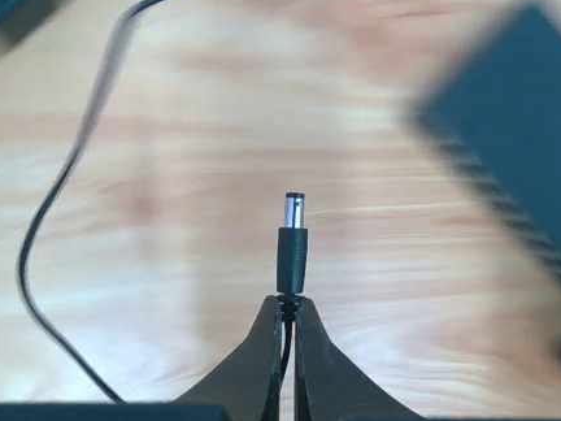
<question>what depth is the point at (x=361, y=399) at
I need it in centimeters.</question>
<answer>Looks like 7.6 cm.</answer>
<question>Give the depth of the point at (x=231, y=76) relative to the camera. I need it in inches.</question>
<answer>10.9 in or so.</answer>
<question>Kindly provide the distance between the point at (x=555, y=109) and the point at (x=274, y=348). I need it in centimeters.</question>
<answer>Approximately 24.9 cm.</answer>
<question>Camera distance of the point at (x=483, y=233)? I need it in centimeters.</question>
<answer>Estimated at 29.1 cm.</answer>
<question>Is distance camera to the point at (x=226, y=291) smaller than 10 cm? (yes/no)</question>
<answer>No</answer>
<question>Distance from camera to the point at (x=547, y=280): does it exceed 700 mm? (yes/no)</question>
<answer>No</answer>
